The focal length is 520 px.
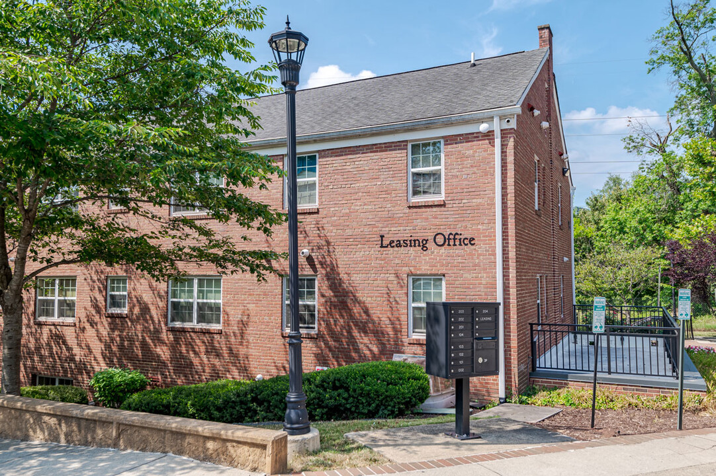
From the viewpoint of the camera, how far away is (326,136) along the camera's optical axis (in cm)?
1291

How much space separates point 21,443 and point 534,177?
12625 mm

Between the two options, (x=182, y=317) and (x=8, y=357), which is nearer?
(x=8, y=357)

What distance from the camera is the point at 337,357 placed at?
41.7ft

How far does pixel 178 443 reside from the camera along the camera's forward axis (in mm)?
6523

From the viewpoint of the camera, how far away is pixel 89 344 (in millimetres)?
15930

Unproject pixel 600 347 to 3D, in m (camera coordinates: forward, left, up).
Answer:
(14.04, -6.49, -2.93)

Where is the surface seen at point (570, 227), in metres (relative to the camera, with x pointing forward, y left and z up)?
(22.09, -8.93, 0.46)

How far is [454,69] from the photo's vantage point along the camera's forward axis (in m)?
15.8

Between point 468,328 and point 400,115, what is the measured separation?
6713 mm

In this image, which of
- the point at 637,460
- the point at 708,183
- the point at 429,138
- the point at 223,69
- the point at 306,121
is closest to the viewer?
the point at 637,460

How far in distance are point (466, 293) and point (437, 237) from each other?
54.9 inches

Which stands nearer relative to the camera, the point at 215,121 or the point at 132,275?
the point at 215,121

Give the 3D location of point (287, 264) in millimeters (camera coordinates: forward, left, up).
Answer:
(13508, 1814, -690)

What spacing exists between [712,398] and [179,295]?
12.8 m

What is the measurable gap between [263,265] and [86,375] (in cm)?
827

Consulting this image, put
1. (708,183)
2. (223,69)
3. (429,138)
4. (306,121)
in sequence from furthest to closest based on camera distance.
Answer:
(708,183)
(306,121)
(429,138)
(223,69)

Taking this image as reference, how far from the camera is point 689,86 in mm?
29953

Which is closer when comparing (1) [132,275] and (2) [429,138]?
(2) [429,138]

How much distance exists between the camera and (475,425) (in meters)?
8.51

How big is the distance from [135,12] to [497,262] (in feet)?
27.0

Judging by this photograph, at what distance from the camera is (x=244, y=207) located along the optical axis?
1033 cm

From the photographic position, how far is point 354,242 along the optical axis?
502 inches
